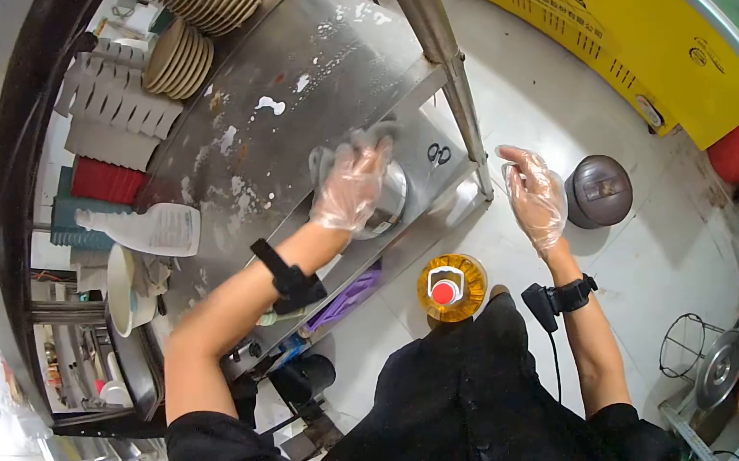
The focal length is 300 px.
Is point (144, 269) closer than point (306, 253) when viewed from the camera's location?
No

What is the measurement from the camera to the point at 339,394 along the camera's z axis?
4.640 ft

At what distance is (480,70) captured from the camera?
123.4 centimetres

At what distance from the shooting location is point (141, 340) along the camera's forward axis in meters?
0.622

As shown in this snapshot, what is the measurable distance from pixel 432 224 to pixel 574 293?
0.889 meters

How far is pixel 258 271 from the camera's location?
307 mm

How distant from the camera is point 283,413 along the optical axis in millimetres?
1311

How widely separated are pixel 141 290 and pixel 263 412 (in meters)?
1.130

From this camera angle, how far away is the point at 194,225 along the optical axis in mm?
509

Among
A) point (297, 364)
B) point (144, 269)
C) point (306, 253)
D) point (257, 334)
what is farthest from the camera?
point (297, 364)

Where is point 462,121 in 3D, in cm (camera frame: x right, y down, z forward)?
(17.9, -21.1, 52.7)

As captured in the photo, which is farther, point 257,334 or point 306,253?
point 257,334

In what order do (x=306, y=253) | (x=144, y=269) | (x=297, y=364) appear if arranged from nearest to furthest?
1. (x=306, y=253)
2. (x=144, y=269)
3. (x=297, y=364)

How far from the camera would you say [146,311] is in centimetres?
55.4

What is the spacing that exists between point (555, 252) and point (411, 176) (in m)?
0.541

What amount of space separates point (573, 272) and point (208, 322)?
0.423 metres

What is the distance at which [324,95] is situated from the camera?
0.425m

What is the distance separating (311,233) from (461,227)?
1015 millimetres

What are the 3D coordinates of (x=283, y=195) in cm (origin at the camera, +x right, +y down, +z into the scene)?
(-13.0, -5.2, 43.4)

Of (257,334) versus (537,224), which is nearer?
(537,224)

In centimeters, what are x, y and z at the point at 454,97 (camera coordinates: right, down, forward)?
(14.2, -22.4, 45.1)

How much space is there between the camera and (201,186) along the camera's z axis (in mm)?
536

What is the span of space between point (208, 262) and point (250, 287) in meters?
0.282
